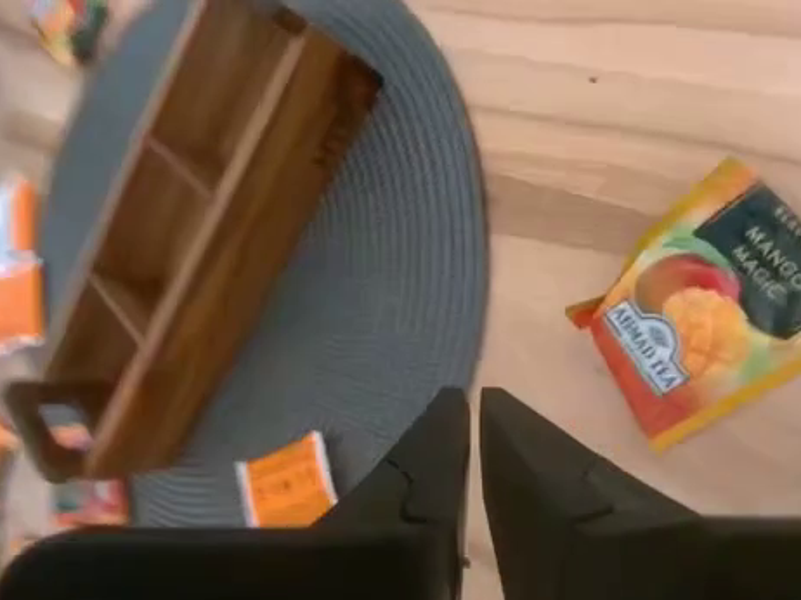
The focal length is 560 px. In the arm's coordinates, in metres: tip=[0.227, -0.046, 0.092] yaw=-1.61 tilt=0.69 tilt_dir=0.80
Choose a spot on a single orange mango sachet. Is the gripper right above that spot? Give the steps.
Single orange mango sachet: at (725, 299)
Going straight down, the gripper lands at: (607, 389)
Offset right in the picture ≈ 0.038 m
Offset up in the picture ≈ 0.030 m
Picture right, in the arm's axes = (cos(yaw), sin(yaw)) = (cos(-1.61), sin(-1.61)) = (-0.039, -0.999)
Picture up, in the arm's axes = (-sin(yaw), cos(yaw)) = (0.999, -0.039)
Move = offset right * picture right + offset up * picture up = 0.038 * (-0.039, -0.999) + 0.030 * (0.999, -0.039) = (0.028, -0.039) m
Target = tip + move = (0.227, -0.046) + (0.028, -0.039) = (0.255, -0.085) m
Length of the move = sqrt(0.028^2 + (-0.039)^2) = 0.048 m
Lined up (within 0.02 m)? 0.048 >= 0.02, so no
